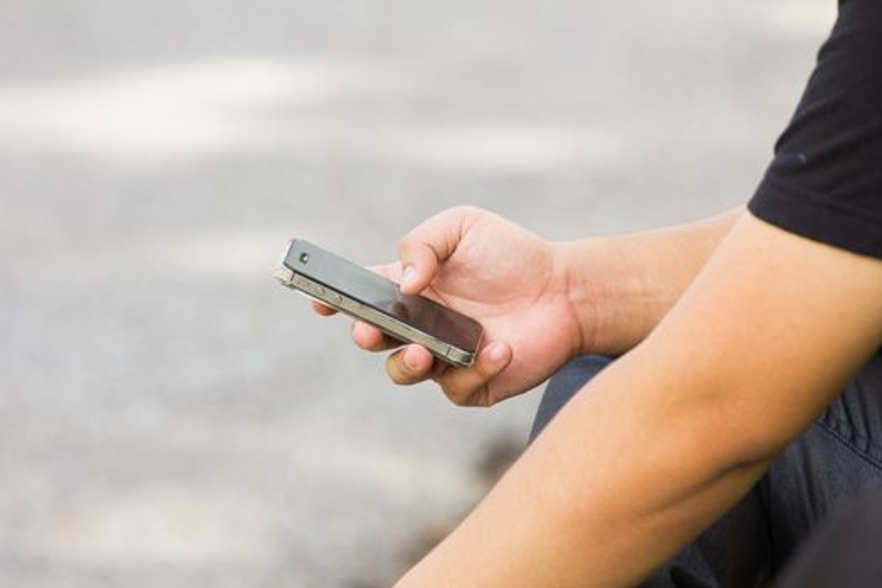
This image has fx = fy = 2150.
Q1. Which is nearer to us in this shot, pixel x=847, y=338 or the smartphone?
A1. pixel x=847, y=338

Q2. I want to know how far pixel x=760, y=336 is from the camera. Answer in centimetres. Leave out the unit.
A2. 85.4

Q3. What distance is pixel x=66, y=452 from the camera at? Answer in centimetres. Leave out the unit.
A3. 143.3

Q4. What is the distance between the camera and pixel x=115, y=491? Answer in centimetres. Leave out the unit.
A4. 139.9

Q5. what is distance between the smartphone at x=380, y=303 and pixel x=847, y=338
Answer in centimetres. Leave out the unit.
A5. 28.4

